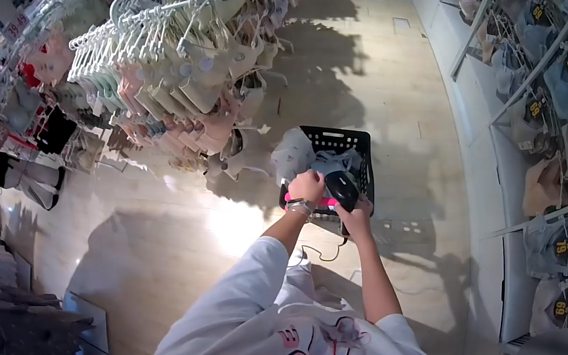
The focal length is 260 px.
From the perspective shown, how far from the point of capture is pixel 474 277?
3.771 feet

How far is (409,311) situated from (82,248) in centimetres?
248.2

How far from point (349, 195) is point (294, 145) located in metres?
0.582

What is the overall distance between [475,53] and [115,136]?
9.609 feet

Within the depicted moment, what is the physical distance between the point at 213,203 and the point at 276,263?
128.6 cm

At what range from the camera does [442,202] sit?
4.545 feet

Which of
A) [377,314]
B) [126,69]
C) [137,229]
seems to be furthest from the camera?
[137,229]

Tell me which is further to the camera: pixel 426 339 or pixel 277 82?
pixel 277 82

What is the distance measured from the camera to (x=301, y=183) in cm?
64.8

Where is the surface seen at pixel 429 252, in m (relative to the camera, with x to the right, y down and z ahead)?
(0.866, 0.463, 1.308)

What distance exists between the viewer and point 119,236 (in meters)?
1.624

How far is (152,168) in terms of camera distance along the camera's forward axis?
1.689 meters

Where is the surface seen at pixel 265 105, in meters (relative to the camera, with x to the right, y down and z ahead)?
(-0.137, -0.525, 1.811)

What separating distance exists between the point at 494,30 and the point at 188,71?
166.8 centimetres

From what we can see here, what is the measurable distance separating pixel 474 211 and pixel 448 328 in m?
0.763

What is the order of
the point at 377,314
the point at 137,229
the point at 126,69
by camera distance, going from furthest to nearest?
1. the point at 137,229
2. the point at 126,69
3. the point at 377,314

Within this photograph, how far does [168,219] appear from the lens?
162.4cm

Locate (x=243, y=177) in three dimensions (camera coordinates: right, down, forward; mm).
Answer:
(-257, 4, 1634)

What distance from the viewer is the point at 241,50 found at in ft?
3.276

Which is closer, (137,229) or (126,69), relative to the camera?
(126,69)

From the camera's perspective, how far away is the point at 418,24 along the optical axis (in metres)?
1.883

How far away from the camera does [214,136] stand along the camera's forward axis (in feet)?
3.202

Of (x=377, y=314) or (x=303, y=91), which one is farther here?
(x=303, y=91)
